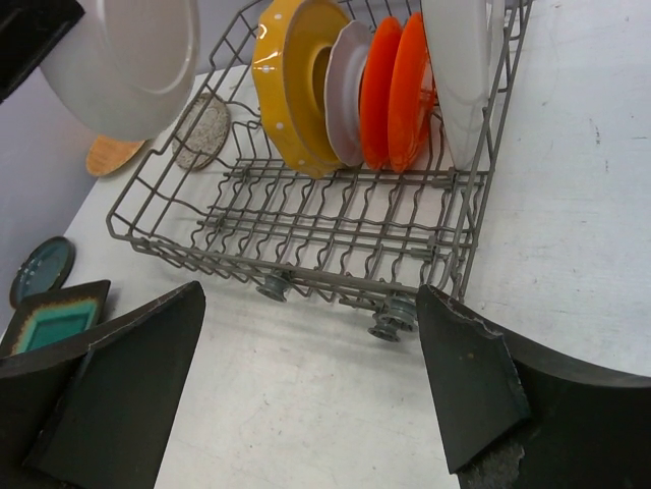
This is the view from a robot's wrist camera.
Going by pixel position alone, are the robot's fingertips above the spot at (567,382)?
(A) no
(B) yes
B
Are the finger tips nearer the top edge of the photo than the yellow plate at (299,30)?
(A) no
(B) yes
A
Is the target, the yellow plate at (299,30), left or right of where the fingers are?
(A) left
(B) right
A
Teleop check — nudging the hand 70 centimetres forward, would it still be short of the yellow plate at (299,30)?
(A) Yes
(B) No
B
